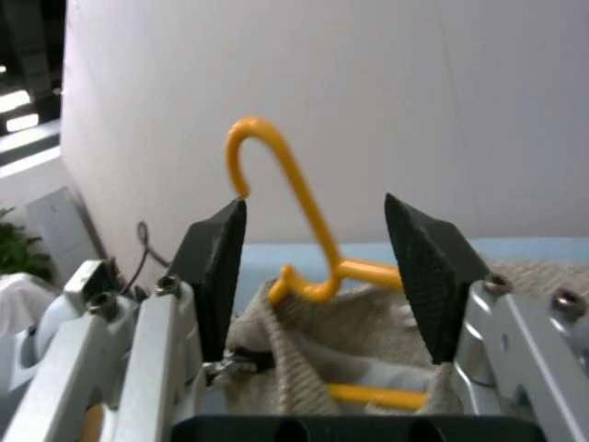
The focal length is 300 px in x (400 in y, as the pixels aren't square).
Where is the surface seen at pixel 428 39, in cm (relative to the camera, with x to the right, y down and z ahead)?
(25.7, -25.8, 55.8)

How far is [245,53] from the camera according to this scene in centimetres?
89.3

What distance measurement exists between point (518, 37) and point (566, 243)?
0.869 feet

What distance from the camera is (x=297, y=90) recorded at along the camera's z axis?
0.815 m

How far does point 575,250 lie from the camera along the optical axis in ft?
1.534

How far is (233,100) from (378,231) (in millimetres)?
555

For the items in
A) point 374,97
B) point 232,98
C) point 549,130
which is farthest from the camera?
point 232,98

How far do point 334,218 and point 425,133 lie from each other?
33.2 cm

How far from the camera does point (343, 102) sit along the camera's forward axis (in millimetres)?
730

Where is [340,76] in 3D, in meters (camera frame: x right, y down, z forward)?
(0.117, -0.258, 0.708)

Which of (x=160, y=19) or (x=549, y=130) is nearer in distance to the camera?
(x=549, y=130)

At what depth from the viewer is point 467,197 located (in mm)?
611

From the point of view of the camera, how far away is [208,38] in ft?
3.124

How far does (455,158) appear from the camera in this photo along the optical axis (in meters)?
0.601

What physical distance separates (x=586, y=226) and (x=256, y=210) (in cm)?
86.9

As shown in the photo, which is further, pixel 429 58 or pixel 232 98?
pixel 232 98

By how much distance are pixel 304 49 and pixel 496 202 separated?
50.4cm

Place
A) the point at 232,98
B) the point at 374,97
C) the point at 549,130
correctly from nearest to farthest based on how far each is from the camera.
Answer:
the point at 549,130 → the point at 374,97 → the point at 232,98

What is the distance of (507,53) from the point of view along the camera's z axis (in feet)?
1.604

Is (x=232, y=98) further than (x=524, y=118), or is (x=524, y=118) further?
(x=232, y=98)

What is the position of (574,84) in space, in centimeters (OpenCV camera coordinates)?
(42.8, -15.6, 44.8)

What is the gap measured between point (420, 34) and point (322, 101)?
26.7 cm

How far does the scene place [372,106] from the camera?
2.236 ft
